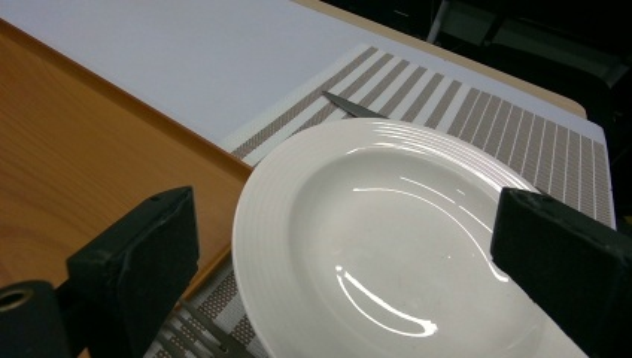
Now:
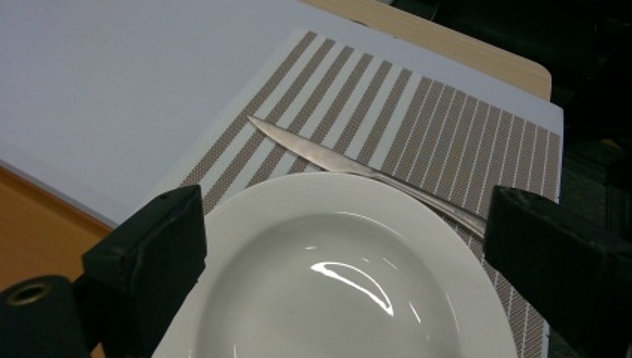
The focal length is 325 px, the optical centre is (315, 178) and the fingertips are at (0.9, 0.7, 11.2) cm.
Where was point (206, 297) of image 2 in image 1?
[290, 209]
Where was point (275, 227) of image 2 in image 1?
[343, 159]
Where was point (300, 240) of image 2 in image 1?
[368, 171]
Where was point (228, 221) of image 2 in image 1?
[300, 150]
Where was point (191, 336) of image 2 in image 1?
[282, 236]
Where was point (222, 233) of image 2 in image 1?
[296, 159]
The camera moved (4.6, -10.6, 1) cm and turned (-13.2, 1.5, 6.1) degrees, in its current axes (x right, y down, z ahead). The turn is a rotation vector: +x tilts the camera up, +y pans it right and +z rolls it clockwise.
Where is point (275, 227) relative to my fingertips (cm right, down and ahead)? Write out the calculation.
In image 1: (343, 159)
Lens distortion: small
Corrected for the turn = (343, 159) rotated by (13.2, -1.5, -6.1) degrees = (329, 79)
Parallax in y = 79 - 227 = -148 px
Pixels from centre = 79 - 178 = -99 px
Depth = (focal length · move down - pixels from centre · move ahead) / parallax = (325 · (-10.6) - (-99) · 1) / (-148) = (-3445 - (-99)) / (-148) = -3346 / (-148) = 22.6 cm
Right of the camera = (x - centre x) · depth / focal length = (275 - 315) · 22.6 / 325 = -2.8 cm
Down from the camera = (y - centre y) · depth / focal length = (227 - 178) · 22.6 / 325 = 3.4 cm
From the fingertips = (right, down, depth) - fingertips = (-2.8, 3.4, 22.6) - (0.9, 0.7, 11.2) = (-3.7, 2.7, 11.4) cm
Between the fingers? no
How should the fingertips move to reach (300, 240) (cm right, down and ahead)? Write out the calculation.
In image 1: (368, 171)
Lens distortion: small
Corrected for the turn = (368, 171) rotated by (13.2, -1.5, -6.1) degrees = (356, 89)
Parallax in y = 89 - 240 = -151 px
Pixels from centre = 89 - 178 = -89 px
Depth = (focal length · move down - pixels from centre · move ahead) / parallax = (325 · (-10.6) - (-89) · 1) / (-151) = (-3445 - (-89)) / (-151) = -3356 / (-151) = 22.2 cm
Right of the camera = (x - centre x) · depth / focal length = (300 - 315) · 22.2 / 325 = -1.0 cm
Down from the camera = (y - centre y) · depth / focal length = (240 - 178) · 22.2 / 325 = 4.2 cm
From the fingertips = (right, down, depth) - fingertips = (-1.0, 4.2, 22.2) - (0.9, 0.7, 11.2) = (-1.9, 3.5, 11.0) cm
Between the fingers? no
